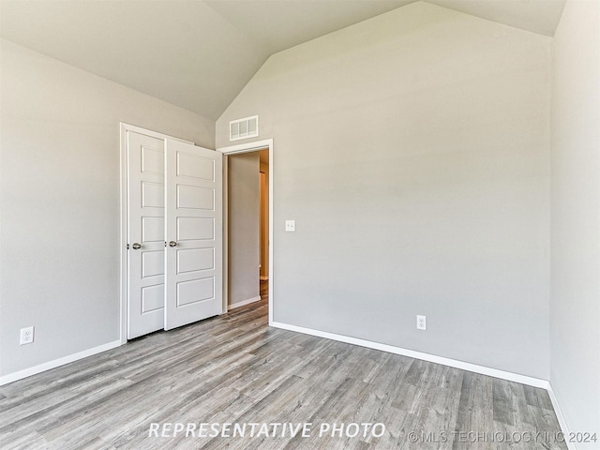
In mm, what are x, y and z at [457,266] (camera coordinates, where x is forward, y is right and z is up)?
(2439, 1298, -345)

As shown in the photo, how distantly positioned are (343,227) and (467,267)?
3.76 feet

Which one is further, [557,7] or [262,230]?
[262,230]

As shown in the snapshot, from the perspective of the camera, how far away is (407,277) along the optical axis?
2654 mm

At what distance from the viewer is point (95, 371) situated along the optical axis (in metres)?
2.38

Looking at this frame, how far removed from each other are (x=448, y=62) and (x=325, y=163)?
1.37 metres

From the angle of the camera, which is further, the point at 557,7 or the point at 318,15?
the point at 318,15

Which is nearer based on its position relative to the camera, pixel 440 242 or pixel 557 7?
pixel 557 7

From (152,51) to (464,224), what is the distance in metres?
3.20

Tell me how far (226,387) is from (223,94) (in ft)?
10.4

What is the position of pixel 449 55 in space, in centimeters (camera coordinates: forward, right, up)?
(247, 125, 142)

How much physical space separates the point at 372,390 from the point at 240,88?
3500 mm

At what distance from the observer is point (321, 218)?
3150 millimetres

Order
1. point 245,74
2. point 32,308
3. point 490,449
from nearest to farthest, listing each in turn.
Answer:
1. point 490,449
2. point 32,308
3. point 245,74

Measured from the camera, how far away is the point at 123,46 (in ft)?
8.59

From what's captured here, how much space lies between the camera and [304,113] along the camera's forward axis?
3.25 meters

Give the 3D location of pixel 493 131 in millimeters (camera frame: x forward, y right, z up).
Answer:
(2297, 1506, 726)

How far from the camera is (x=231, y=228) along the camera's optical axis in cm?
411

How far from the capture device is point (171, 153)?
10.6ft

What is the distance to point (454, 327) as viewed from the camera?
2.46 m

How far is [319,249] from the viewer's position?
317 centimetres

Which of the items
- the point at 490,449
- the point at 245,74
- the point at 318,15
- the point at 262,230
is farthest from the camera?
the point at 262,230

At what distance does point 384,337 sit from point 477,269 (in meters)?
1.03
